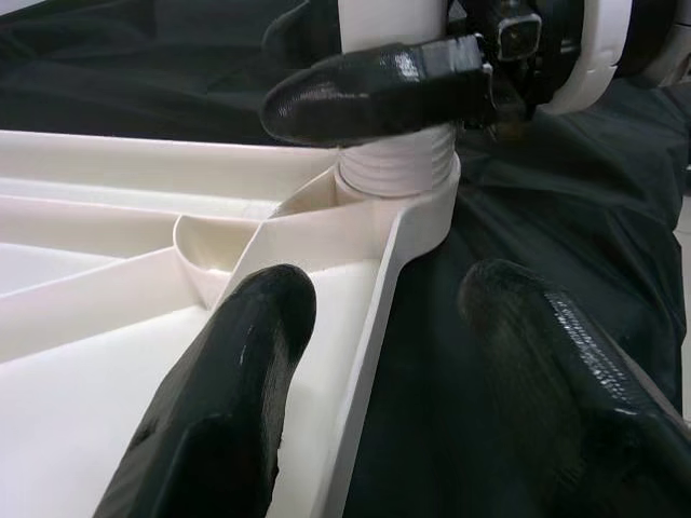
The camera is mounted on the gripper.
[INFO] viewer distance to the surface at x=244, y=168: 22.1 cm
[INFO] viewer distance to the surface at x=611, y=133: 27.7 cm
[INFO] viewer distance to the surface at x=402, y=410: 16.3 cm
